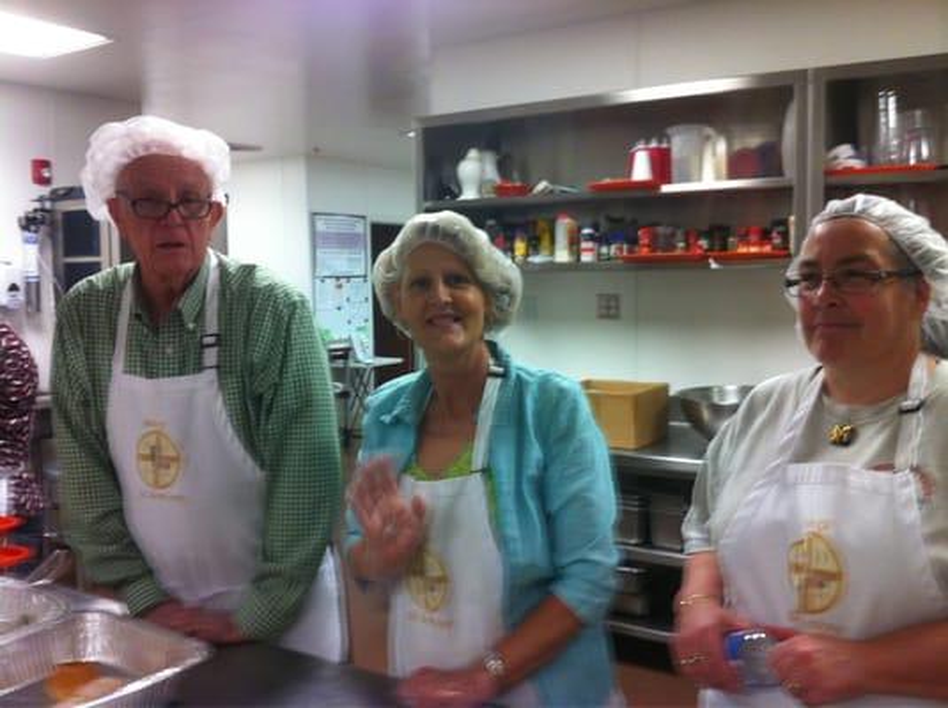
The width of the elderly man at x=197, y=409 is 0.5 m.
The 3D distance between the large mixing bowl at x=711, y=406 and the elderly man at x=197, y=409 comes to 1.6 m.
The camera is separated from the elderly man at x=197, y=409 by 2.5 m.
